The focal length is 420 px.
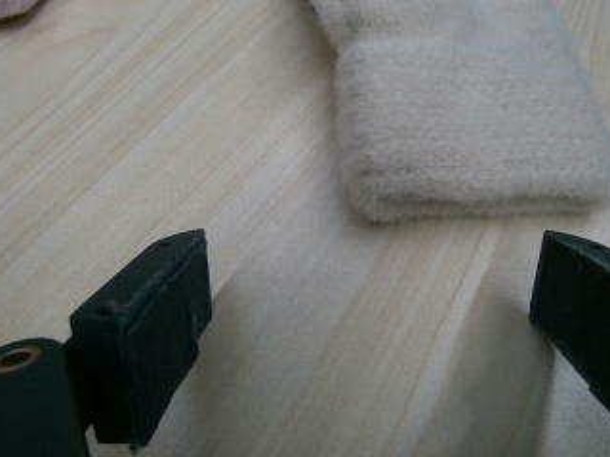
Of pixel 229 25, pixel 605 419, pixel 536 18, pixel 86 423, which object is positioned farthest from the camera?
pixel 229 25

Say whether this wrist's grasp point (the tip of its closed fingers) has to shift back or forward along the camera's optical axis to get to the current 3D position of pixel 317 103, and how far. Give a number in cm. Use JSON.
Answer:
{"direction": "forward", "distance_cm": 2.5}

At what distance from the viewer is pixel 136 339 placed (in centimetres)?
6.3

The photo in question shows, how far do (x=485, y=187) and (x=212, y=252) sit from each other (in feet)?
0.238

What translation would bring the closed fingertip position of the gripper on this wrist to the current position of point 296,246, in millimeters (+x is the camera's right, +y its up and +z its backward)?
(-20, 3, 0)

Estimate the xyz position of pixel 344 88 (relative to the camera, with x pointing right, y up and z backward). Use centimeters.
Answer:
(1.1, 3.8, -11.2)

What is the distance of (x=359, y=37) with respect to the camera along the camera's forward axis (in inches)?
4.43

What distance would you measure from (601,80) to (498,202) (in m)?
0.075

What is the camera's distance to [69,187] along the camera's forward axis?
127mm

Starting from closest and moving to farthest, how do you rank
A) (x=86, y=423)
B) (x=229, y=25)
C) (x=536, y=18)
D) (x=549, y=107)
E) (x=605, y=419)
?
(x=86, y=423), (x=605, y=419), (x=549, y=107), (x=536, y=18), (x=229, y=25)

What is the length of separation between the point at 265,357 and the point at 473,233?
2.52 inches

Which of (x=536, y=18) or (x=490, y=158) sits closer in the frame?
(x=490, y=158)

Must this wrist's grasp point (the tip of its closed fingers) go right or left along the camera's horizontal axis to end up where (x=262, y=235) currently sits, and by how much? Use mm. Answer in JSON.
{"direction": "left", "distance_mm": 30}

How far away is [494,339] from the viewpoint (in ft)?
0.320

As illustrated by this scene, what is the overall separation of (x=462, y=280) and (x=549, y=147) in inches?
1.62

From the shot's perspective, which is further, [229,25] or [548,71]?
[229,25]

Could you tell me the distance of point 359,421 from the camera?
0.092 m

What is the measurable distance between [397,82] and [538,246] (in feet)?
0.192

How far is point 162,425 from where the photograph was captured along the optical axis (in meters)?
0.094

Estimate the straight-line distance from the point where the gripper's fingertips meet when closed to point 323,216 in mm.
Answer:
17

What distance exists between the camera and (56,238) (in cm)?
11.9

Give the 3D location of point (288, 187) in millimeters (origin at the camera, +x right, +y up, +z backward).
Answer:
(-4, 12, -122)

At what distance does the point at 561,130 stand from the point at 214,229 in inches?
3.84

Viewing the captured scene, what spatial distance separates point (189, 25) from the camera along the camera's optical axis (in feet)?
0.524

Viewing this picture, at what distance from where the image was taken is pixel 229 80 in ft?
0.473

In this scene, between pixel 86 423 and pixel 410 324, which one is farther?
pixel 410 324

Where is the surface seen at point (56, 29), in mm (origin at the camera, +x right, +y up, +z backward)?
(-93, 75, -162)
